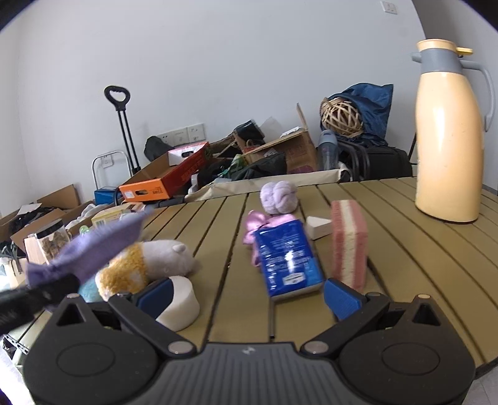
range to the pink satin bow ... 318 millimetres.
required jaw opening for the blue tissue packet seen at x=289, y=266 ... 52 millimetres.
